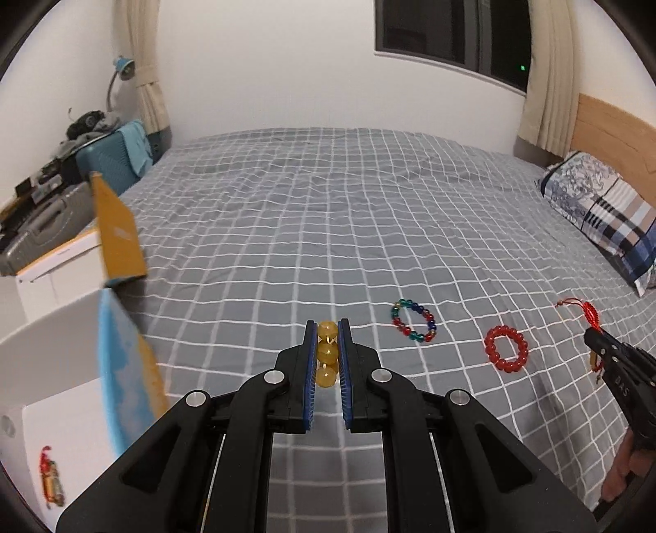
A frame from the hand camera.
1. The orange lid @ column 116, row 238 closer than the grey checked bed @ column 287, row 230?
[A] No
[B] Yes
B
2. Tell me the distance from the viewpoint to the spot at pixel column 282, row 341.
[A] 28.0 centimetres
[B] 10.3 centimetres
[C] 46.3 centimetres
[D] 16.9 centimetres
A
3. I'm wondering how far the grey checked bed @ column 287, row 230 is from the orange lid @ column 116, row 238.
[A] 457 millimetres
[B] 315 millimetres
B
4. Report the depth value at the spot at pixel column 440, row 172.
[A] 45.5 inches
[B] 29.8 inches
B
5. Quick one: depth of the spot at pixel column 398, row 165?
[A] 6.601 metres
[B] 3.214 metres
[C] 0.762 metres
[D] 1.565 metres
C
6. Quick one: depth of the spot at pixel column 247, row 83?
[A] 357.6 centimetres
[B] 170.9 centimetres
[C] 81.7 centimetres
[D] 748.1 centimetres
C
